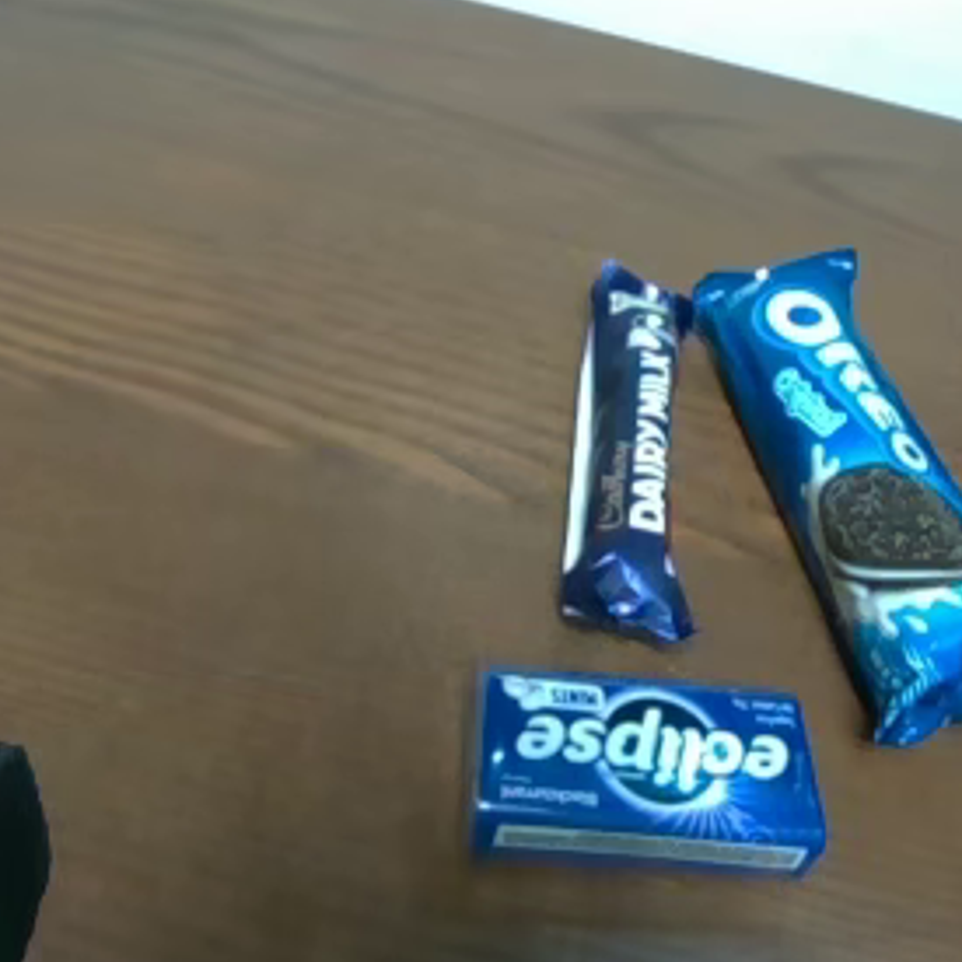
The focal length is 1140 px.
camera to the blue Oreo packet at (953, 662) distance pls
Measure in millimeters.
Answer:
270 millimeters.
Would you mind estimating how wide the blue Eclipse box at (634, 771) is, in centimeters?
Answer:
3.9 centimeters.
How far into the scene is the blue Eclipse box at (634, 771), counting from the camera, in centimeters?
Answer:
24.5 centimeters.
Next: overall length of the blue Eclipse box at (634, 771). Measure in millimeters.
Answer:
76 millimeters.
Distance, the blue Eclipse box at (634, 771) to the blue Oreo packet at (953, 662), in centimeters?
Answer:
8.4 centimeters.
